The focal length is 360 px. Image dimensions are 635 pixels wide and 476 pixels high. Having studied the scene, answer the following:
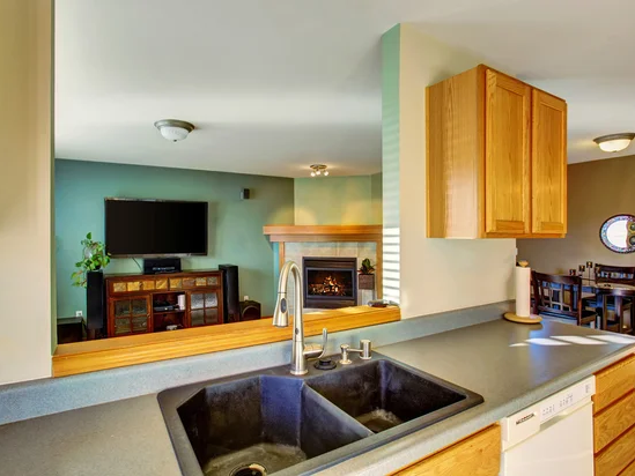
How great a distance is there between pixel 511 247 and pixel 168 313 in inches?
173

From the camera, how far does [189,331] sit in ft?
4.33

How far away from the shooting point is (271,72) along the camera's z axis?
225 cm

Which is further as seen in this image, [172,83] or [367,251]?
[367,251]

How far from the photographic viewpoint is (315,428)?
112 cm

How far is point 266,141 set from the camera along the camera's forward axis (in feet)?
12.8

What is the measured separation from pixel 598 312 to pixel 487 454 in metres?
3.59

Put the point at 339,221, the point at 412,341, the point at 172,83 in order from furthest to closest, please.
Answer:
the point at 339,221, the point at 172,83, the point at 412,341

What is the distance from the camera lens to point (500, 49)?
6.37 feet

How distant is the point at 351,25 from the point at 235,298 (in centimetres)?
428

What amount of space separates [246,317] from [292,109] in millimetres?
3597

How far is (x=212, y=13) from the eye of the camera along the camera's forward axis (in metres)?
1.67

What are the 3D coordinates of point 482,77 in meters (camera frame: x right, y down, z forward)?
(0.70, -0.68, 1.51)

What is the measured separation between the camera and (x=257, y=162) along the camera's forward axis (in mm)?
5010

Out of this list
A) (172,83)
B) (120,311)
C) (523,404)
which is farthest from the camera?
(120,311)

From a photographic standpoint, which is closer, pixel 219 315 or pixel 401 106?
pixel 401 106

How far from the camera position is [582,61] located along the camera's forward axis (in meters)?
2.07

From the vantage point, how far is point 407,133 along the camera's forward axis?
172cm

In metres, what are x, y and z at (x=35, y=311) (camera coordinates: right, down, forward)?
(-0.79, 0.21, 1.03)

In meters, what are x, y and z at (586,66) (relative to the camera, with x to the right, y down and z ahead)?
(1.63, -1.04, 2.13)

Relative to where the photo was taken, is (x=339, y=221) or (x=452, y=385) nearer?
(x=452, y=385)

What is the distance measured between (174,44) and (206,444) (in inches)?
74.7

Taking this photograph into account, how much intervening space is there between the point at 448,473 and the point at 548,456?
0.54m
